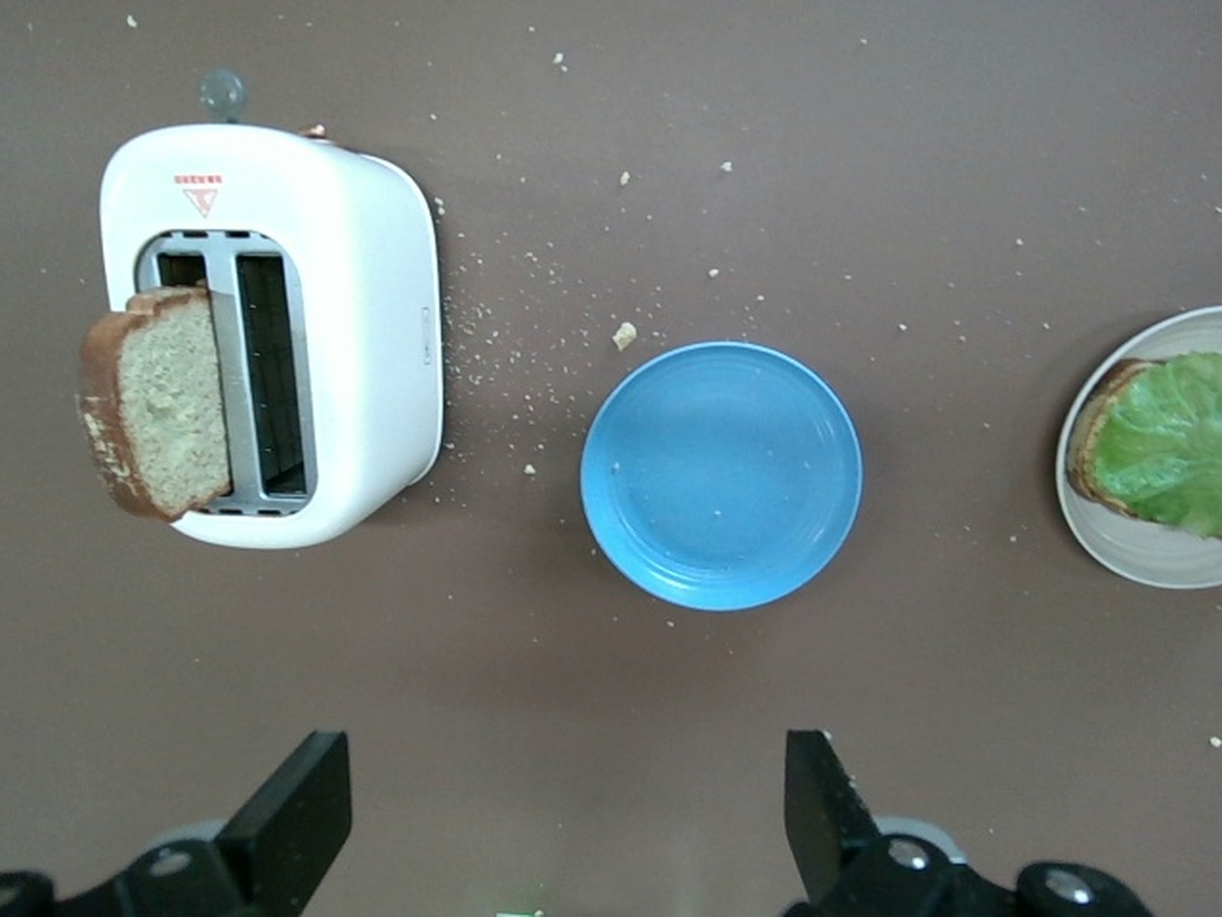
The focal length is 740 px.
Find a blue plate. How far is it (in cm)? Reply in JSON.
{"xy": [722, 453], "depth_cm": 53.9}
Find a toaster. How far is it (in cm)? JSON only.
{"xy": [308, 239], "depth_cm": 36.5}
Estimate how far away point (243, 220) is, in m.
0.362
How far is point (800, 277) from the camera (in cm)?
51.0
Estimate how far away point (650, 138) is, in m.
0.492
